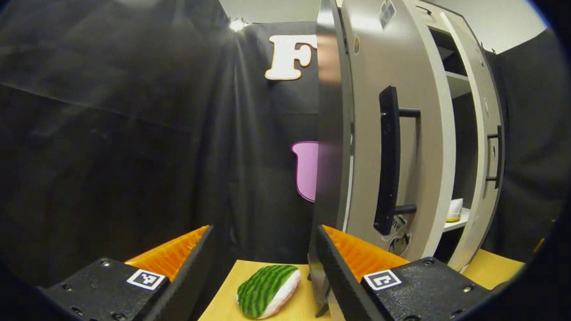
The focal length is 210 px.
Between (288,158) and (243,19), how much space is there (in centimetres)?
84.3

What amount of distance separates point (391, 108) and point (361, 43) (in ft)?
0.719

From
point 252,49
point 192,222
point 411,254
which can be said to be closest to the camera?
point 411,254

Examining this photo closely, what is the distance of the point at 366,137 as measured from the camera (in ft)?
1.021

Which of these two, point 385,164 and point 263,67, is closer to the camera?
point 385,164

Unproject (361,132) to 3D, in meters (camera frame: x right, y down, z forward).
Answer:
(0.129, -0.051, 0.333)

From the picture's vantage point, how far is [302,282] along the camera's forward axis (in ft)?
2.073

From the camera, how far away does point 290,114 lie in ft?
2.801

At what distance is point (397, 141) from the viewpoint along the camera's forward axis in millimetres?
149

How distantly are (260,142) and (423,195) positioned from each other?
0.775 meters

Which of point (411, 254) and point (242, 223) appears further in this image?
point (242, 223)

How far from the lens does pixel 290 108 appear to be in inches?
33.48

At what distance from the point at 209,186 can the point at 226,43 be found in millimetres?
700

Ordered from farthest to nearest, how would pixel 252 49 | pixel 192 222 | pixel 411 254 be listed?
pixel 252 49
pixel 192 222
pixel 411 254

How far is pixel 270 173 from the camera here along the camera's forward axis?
35.10 inches

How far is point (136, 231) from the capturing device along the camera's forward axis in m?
0.343

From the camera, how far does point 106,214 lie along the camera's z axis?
259 millimetres

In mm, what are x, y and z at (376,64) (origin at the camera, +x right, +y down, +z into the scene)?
(132, -148, 242)

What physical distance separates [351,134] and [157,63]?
44.1cm

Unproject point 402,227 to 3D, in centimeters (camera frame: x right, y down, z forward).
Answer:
(12.0, 8.1, 17.9)

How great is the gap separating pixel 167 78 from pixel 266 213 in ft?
2.415

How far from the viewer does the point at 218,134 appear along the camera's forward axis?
0.794 meters
